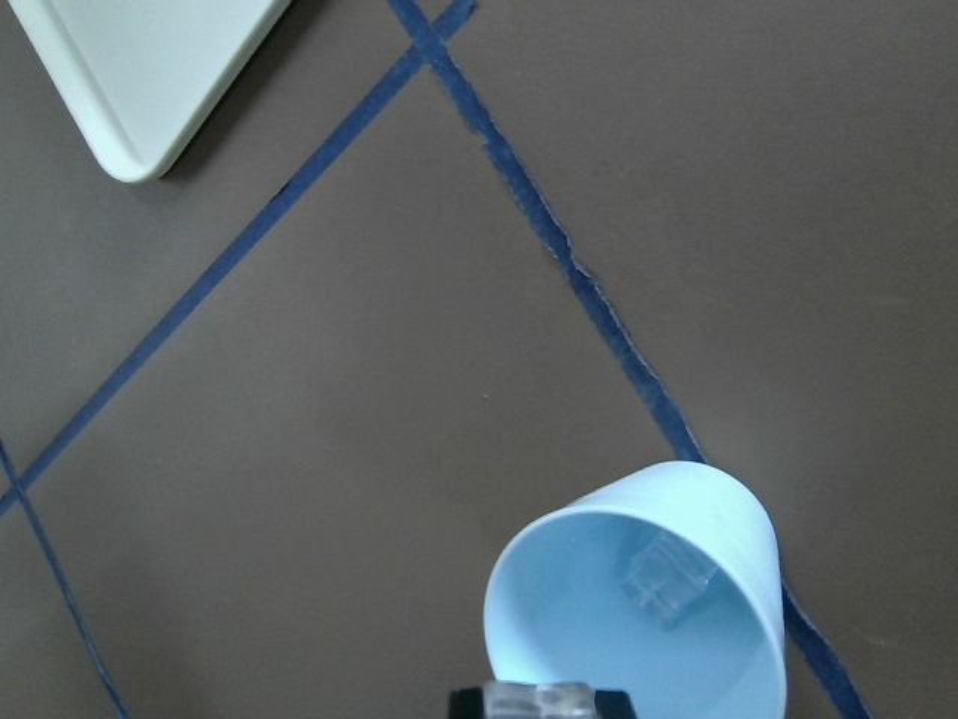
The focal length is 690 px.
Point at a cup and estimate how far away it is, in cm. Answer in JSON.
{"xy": [639, 590], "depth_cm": 23.2}
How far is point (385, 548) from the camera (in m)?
0.31
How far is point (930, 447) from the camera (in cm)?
20.6
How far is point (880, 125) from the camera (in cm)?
20.1
